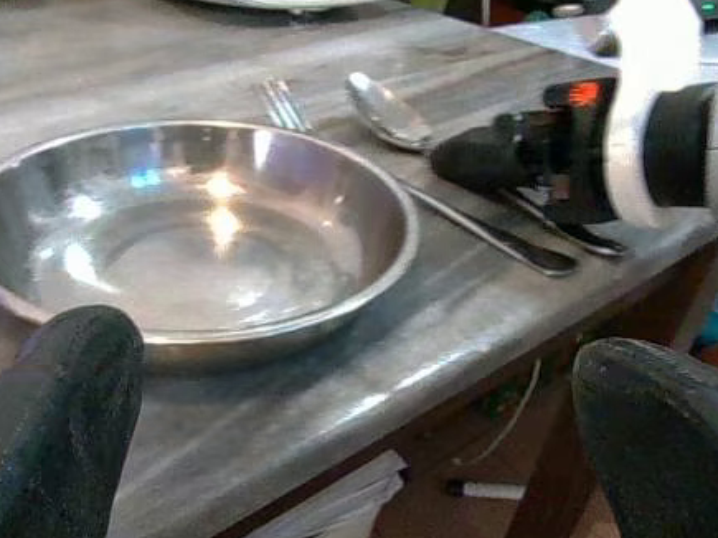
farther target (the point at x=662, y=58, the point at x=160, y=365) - The point at x=662, y=58.
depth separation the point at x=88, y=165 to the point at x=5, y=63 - 17.1 centimetres.
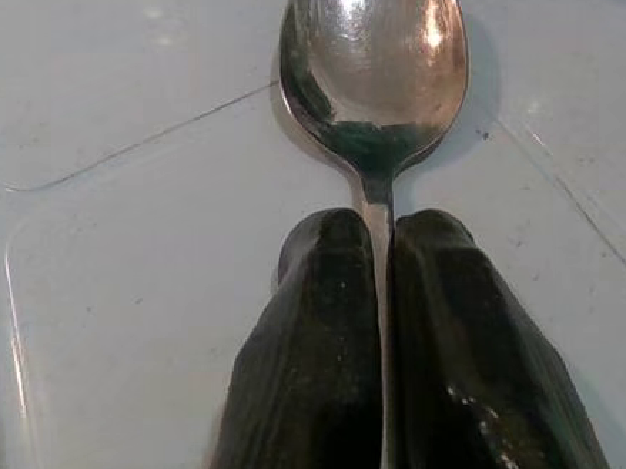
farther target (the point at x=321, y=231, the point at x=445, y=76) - The point at x=445, y=76.
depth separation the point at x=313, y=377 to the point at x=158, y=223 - 4.7 centimetres.
